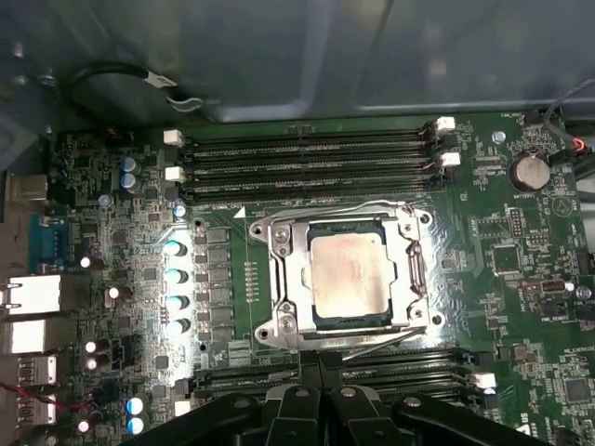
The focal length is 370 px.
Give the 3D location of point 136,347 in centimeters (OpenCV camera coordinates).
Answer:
(-8.3, 6.2, 19.1)

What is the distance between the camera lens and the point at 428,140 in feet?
0.69

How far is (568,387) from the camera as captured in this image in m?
0.20

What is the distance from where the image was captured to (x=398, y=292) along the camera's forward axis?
195 mm

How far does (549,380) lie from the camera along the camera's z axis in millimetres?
199

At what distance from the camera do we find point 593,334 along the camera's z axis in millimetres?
204

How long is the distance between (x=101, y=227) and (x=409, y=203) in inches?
6.71

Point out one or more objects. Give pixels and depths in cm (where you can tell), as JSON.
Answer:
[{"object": "thin wire locking lever", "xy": [366, 349]}, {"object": "cpu cover", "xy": [284, 269], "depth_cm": 19.6}]

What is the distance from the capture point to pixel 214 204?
204 mm

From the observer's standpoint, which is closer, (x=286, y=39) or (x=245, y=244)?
(x=286, y=39)

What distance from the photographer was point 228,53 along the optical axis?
15.6 cm

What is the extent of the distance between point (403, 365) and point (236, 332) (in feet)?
0.29

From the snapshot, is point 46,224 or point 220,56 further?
point 46,224

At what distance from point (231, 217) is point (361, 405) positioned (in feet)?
0.41

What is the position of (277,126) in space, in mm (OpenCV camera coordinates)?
(-10, -58, 212)

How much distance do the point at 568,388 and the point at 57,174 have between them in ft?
0.98

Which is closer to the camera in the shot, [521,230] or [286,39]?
[286,39]

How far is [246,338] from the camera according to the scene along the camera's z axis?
0.636ft
